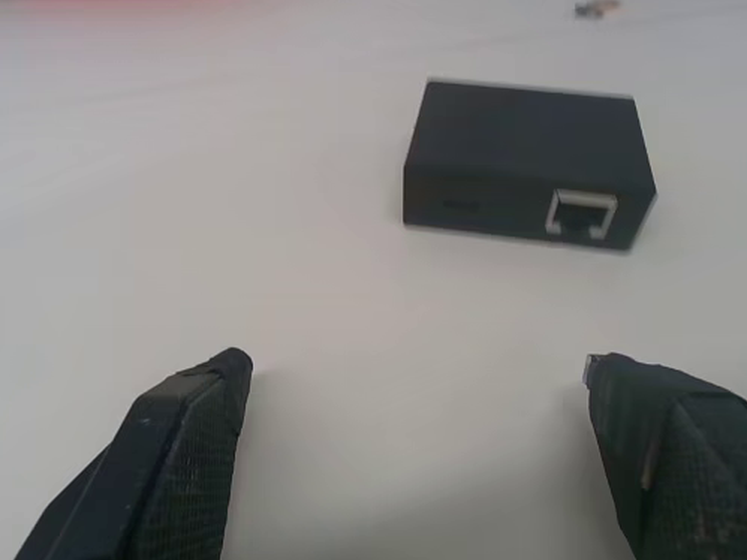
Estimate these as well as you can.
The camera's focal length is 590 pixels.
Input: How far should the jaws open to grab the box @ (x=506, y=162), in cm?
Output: 5.5 centimetres
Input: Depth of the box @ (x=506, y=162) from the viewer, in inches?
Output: 5.3 inches
